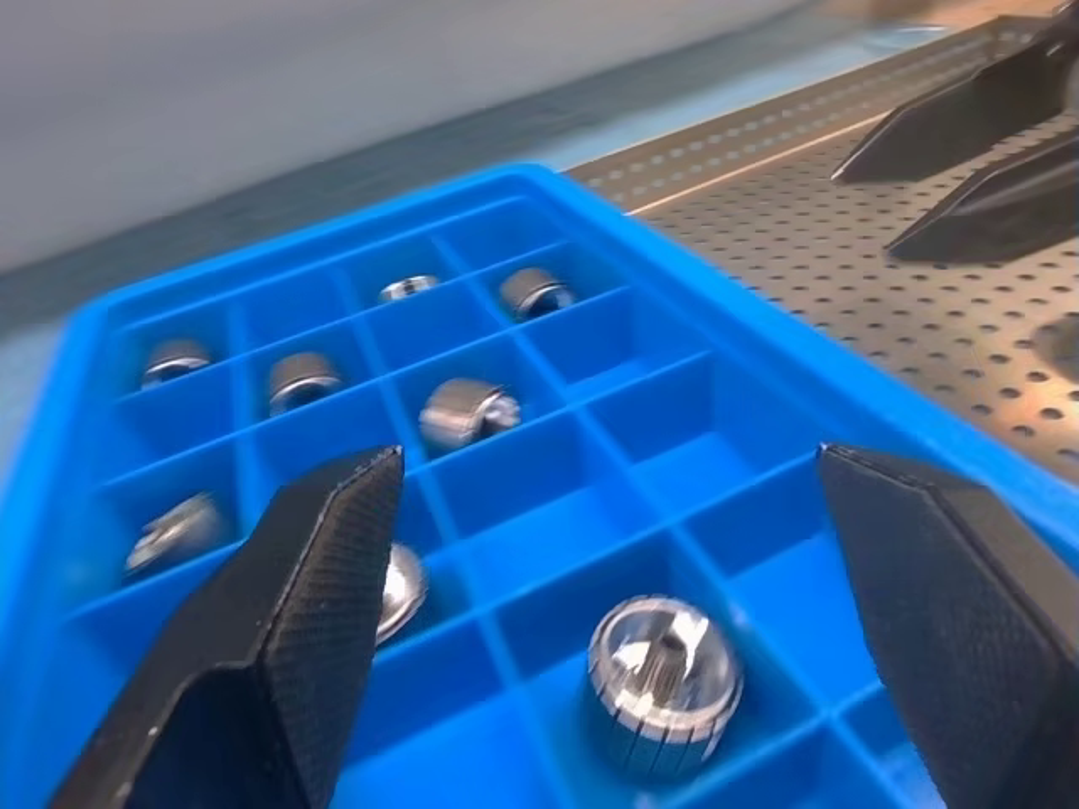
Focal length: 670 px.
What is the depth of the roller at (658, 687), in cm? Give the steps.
Real size ≈ 3.4 cm
Edges: (592, 687), (742, 687)
Apparent size = 742 − 592 = 150 px
Distance = focal length × real size ÷ apparent size = 670 × 3.4 ÷ 150 = 15.2 cm
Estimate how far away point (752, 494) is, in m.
0.177
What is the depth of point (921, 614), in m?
0.075
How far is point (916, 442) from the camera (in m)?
0.157
